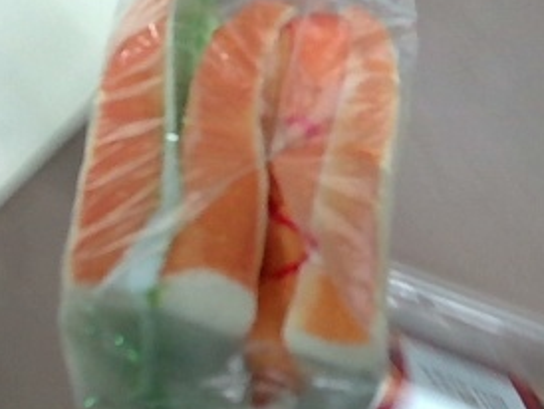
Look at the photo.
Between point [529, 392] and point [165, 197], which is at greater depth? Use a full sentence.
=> Checking point [529, 392] against point [165, 197], the farther from the camera turns out to be point [529, 392].
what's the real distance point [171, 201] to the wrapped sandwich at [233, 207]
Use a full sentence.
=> The distance of point [171, 201] from the wrapped sandwich at [233, 207] is about 0.010 m.
